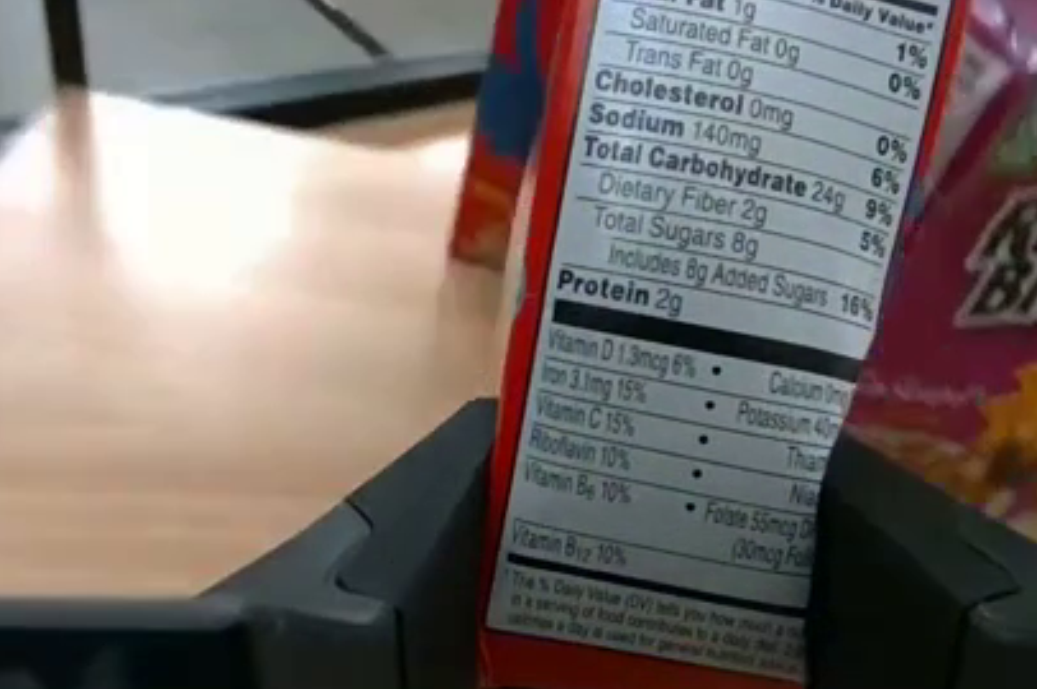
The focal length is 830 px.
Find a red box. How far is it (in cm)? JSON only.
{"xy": [752, 236], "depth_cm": 8.6}
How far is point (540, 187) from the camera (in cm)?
9.0
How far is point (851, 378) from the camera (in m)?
0.089
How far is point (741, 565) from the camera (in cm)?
8.9
